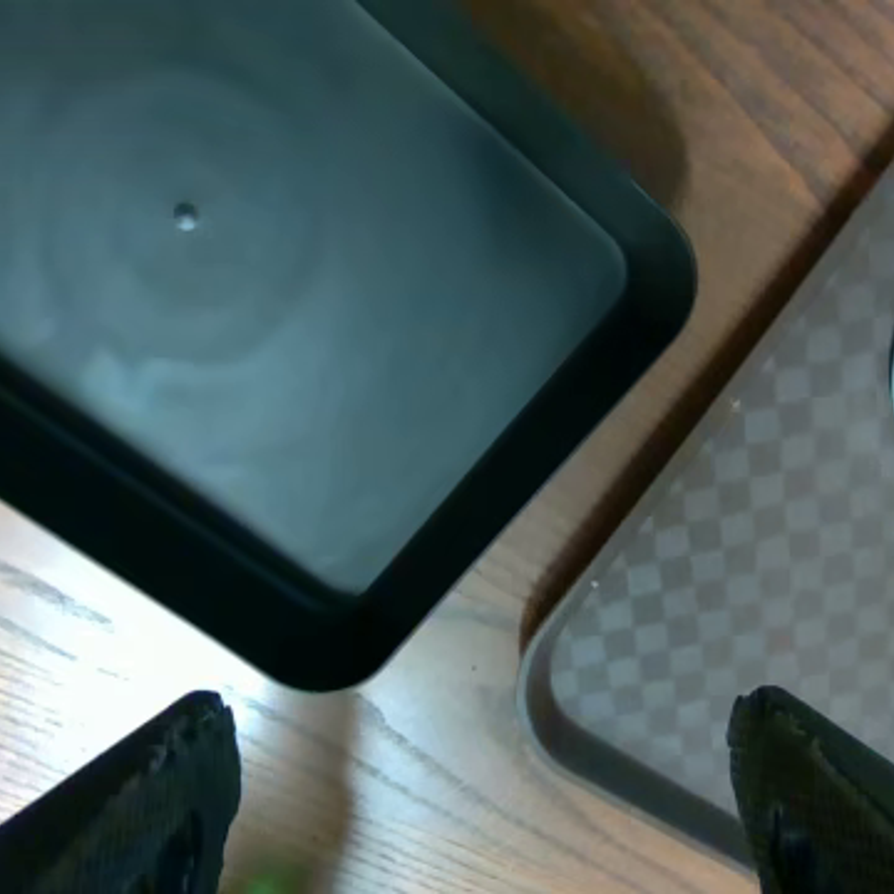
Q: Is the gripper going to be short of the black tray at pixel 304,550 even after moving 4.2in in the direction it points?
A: yes
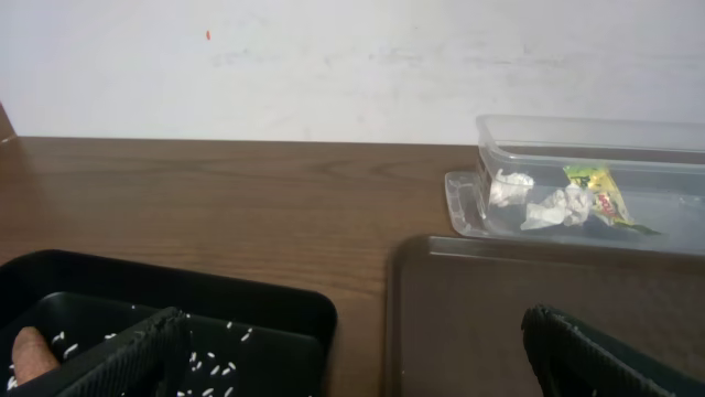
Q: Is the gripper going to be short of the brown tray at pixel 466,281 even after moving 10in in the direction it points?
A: no
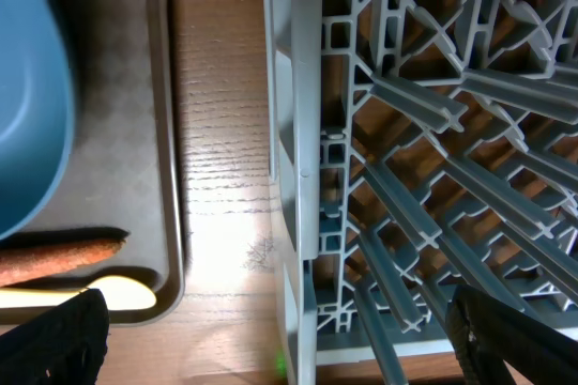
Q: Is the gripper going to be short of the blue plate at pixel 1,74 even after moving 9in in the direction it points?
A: no
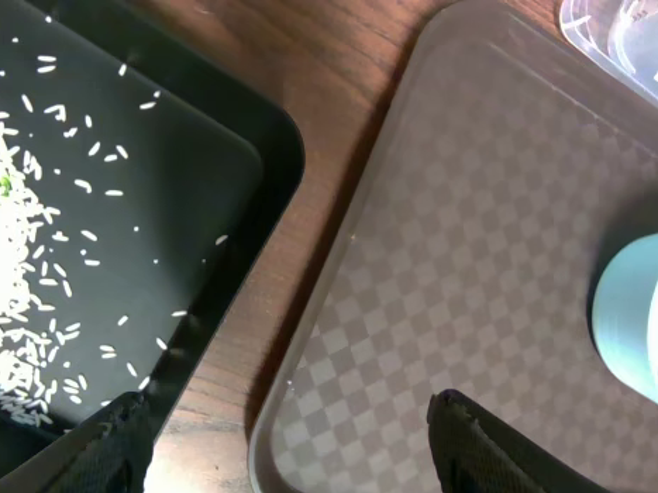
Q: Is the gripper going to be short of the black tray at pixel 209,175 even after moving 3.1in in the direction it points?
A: yes
